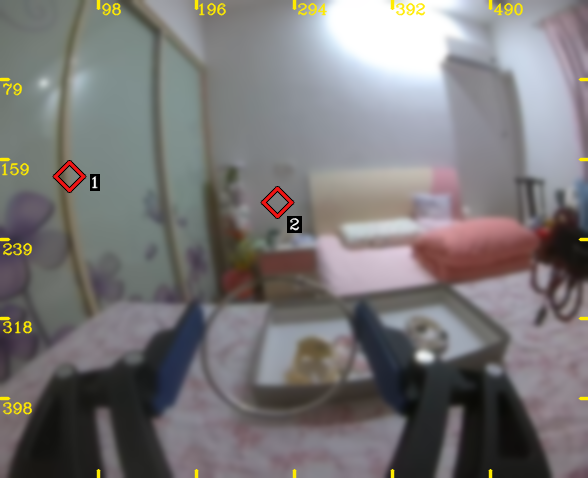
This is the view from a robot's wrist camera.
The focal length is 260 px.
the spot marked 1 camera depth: 25.9 inches
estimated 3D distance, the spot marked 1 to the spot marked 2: 70.7 inches
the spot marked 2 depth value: 91.7 inches
